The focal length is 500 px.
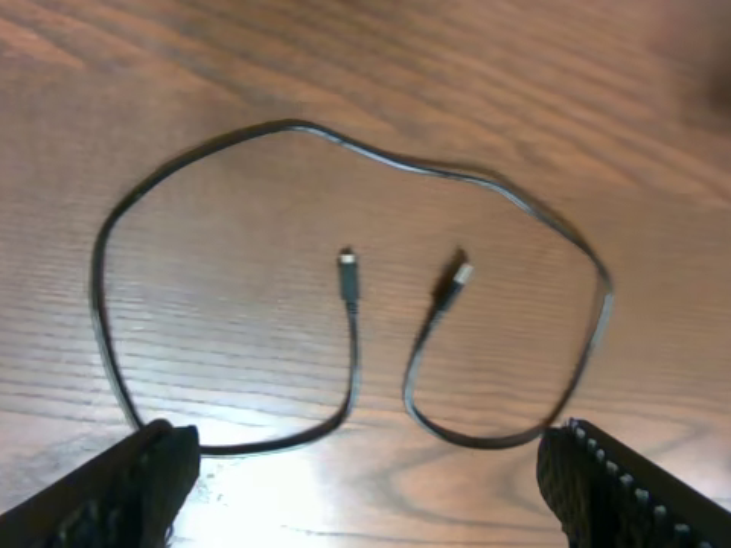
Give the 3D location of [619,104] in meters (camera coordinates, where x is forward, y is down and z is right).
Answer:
(0.328, -0.114, 0.170)

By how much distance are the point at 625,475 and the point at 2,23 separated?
0.292 metres

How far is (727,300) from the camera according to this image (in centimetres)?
38.9

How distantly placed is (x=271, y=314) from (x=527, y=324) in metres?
0.172

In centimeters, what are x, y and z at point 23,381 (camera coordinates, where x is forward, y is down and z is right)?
(25.2, 5.5, -17.4)

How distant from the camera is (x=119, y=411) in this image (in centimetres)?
26.8

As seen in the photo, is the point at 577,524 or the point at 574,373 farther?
the point at 574,373

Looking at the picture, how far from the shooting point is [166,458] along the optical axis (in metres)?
0.090

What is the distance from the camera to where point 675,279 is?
0.369 meters

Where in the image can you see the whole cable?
(293, 125)

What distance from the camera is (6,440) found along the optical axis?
0.833 ft

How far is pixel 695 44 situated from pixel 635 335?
21.0 centimetres

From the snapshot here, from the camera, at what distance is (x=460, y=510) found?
1.135ft

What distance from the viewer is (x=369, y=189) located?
0.288m

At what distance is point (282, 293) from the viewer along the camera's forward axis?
283 mm

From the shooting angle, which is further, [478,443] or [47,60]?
[478,443]

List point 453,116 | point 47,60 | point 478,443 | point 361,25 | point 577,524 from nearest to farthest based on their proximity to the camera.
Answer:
point 577,524 < point 47,60 < point 361,25 < point 453,116 < point 478,443

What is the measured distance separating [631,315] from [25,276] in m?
0.384
